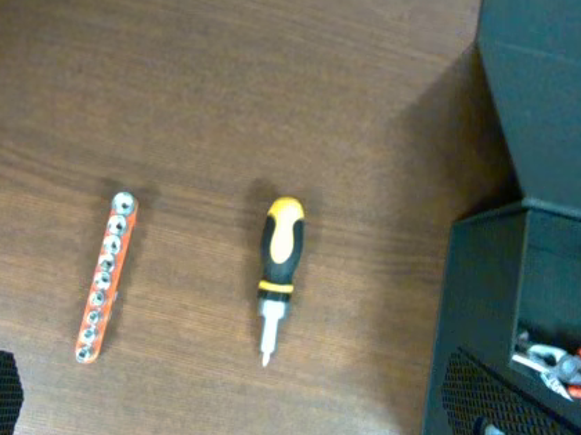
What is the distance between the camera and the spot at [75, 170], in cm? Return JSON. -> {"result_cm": 32.4}
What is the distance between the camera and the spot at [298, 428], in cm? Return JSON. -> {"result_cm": 32.6}
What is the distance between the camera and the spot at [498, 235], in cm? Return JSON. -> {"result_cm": 31.8}
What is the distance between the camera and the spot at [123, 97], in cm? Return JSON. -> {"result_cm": 34.1}
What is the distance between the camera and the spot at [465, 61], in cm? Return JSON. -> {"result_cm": 40.5}
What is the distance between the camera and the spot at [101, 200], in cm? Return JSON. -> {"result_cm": 32.5}
